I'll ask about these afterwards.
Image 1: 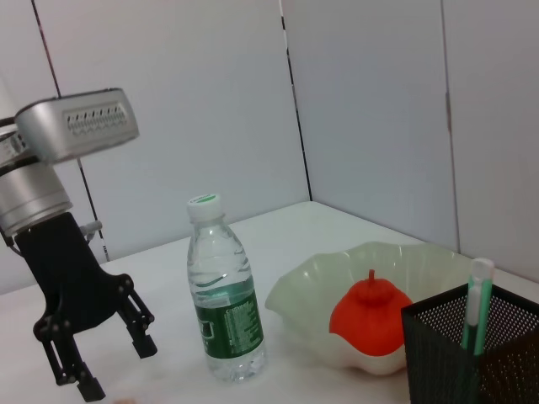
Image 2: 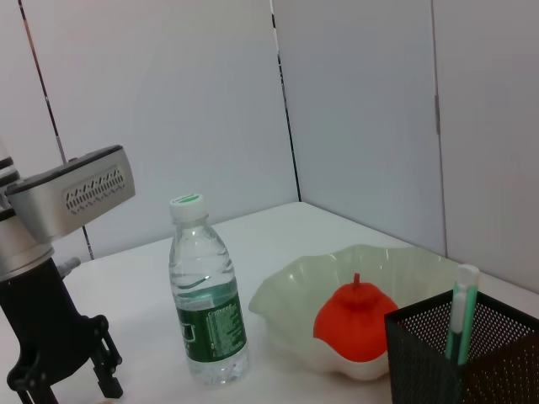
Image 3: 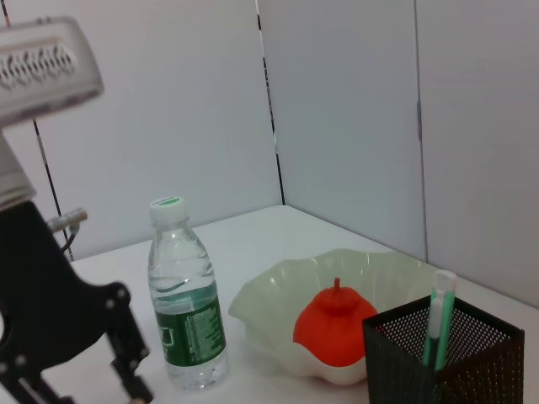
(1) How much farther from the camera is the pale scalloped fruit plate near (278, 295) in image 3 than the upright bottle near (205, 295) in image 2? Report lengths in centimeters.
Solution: 11.7 cm
